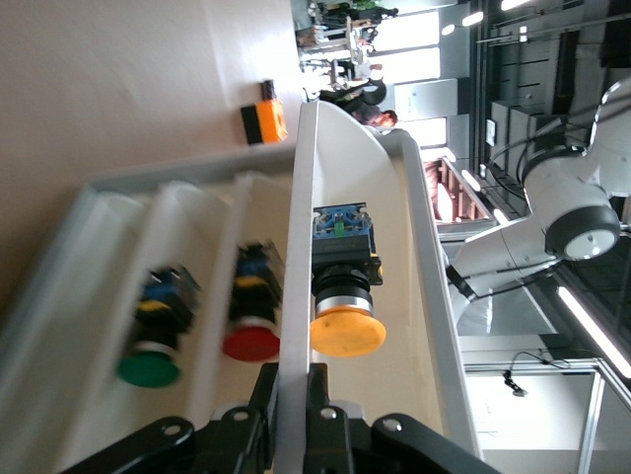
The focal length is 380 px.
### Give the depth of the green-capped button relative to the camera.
roughly 9.3 inches

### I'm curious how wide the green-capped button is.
roughly 1.4 inches

